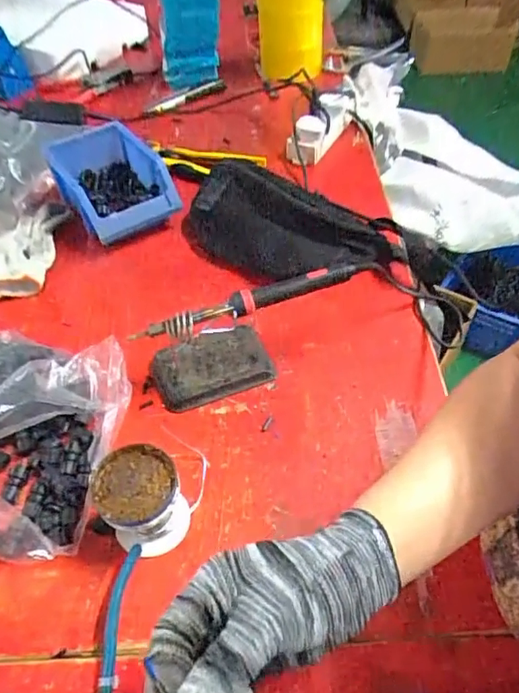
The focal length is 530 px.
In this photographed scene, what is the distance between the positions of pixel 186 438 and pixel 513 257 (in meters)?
1.26

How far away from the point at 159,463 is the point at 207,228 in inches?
13.58

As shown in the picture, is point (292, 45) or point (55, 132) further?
point (292, 45)

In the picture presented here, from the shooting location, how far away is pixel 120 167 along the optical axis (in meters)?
0.78

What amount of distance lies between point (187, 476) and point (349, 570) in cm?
26.3

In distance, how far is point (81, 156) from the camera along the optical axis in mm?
780

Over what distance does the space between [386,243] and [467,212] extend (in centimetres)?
89.4

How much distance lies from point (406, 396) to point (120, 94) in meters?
0.80

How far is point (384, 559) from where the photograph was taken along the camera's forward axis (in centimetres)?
26.6

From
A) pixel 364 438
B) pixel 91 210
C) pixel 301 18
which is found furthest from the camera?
pixel 301 18

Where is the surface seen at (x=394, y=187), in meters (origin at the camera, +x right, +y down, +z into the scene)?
(0.331, -0.385, 1.298)

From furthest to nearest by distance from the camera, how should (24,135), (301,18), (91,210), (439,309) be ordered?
(301,18), (24,135), (91,210), (439,309)

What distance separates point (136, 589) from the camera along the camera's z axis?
423 millimetres

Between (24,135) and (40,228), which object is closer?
(40,228)

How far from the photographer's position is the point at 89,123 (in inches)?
35.79

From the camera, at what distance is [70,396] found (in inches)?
18.30

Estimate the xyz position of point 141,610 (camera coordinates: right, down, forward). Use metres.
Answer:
(-0.095, 0.212, 0.414)

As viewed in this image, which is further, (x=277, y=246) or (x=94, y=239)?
(x=94, y=239)

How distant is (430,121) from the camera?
1418mm

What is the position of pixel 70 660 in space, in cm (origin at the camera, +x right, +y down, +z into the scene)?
(-14.2, 23.5, 38.5)

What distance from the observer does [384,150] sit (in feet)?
3.18

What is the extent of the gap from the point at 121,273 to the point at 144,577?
386mm

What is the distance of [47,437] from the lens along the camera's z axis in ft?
1.66
